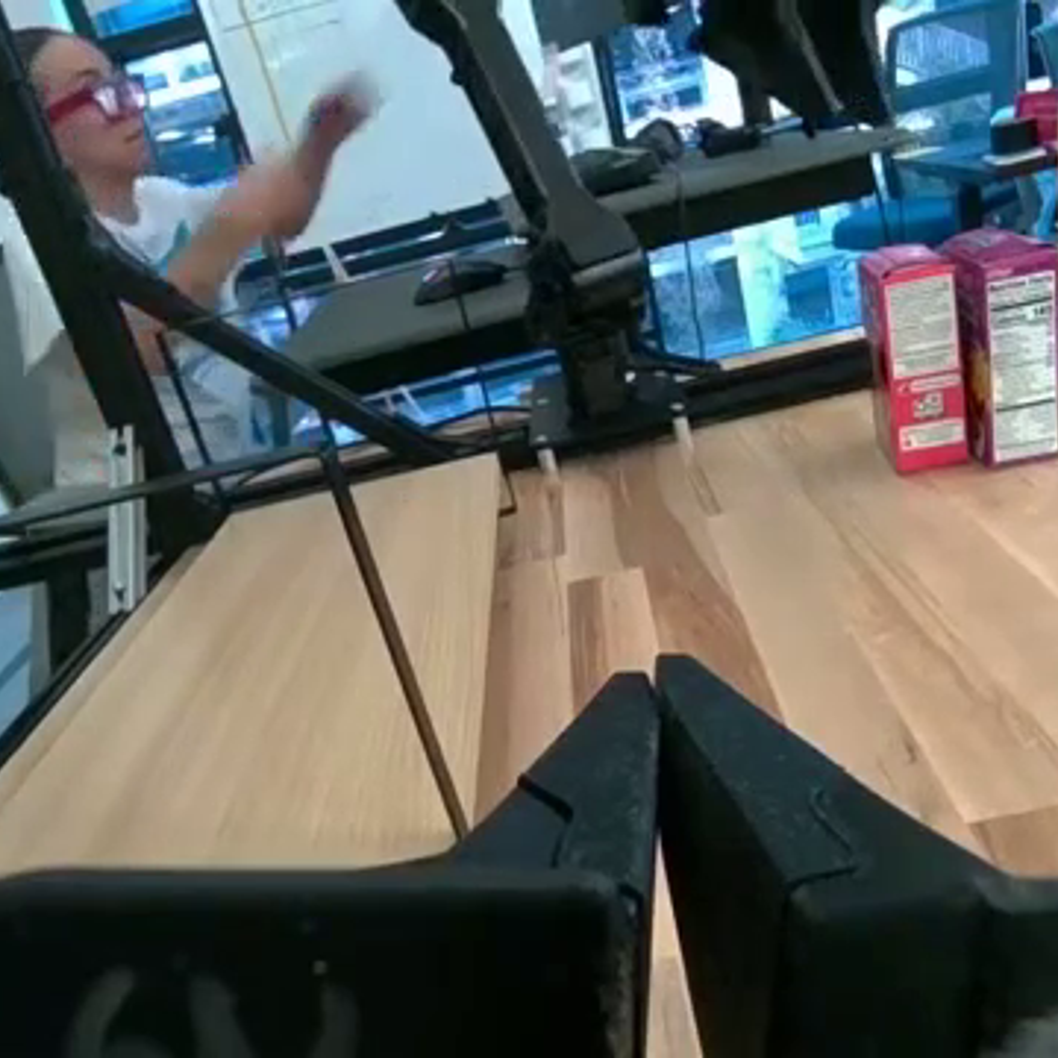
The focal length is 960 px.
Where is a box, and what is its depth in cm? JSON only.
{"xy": [906, 277], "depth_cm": 53.7}
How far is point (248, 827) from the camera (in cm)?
34.3
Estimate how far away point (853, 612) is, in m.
0.455
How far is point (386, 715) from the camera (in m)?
0.395
